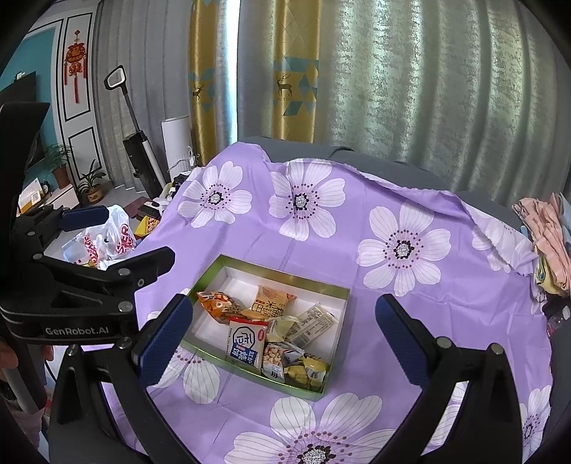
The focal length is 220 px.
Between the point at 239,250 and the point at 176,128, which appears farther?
the point at 176,128

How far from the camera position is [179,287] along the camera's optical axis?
0.44m

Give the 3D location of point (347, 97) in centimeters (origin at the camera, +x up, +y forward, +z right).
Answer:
(54.9, 74.5, 24.7)

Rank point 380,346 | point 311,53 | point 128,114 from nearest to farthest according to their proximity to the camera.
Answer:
point 380,346, point 311,53, point 128,114

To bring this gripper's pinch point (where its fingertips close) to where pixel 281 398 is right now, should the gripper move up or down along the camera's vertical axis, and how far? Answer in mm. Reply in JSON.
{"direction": "down", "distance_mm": 225}

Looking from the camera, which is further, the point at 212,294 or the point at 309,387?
the point at 212,294

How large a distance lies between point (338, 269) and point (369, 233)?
0.404 feet

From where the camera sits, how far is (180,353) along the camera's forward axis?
0.32 meters

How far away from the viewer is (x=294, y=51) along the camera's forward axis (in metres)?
0.68

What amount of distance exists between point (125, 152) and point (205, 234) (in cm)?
173.5

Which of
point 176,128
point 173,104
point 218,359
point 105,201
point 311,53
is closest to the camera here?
point 218,359

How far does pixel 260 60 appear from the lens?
78.3cm

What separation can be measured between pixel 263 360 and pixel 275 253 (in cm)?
29.3

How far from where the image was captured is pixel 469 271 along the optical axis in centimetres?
38.1

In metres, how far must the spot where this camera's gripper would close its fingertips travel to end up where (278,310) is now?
0.27

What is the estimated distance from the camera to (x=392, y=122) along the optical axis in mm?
742

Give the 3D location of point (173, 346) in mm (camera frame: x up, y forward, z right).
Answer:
(-51, 80, -51)

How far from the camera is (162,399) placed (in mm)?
243

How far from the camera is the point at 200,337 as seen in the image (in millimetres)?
356

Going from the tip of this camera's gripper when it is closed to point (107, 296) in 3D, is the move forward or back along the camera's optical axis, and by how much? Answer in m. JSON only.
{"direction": "back", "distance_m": 0.055}

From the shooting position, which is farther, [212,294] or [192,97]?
[192,97]

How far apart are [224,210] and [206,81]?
821 mm

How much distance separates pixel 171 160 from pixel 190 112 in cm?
32.6

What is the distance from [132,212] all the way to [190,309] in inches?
67.95

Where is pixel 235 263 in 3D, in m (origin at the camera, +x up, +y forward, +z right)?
(-0.062, 0.440, -0.106)

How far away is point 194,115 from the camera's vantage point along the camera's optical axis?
104.9 cm

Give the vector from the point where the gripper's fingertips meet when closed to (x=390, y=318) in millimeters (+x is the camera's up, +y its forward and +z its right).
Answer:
(-5, -37, 49)
